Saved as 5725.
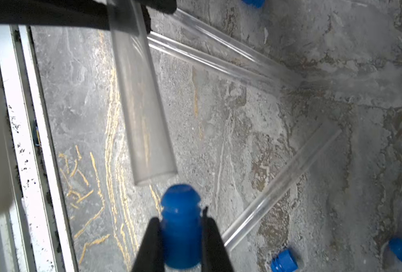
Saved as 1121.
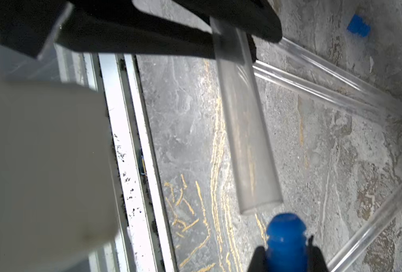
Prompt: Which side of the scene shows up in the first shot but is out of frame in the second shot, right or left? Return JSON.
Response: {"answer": "right"}

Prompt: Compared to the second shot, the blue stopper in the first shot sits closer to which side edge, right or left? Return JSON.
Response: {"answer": "left"}

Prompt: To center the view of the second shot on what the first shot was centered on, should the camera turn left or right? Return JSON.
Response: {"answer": "right"}

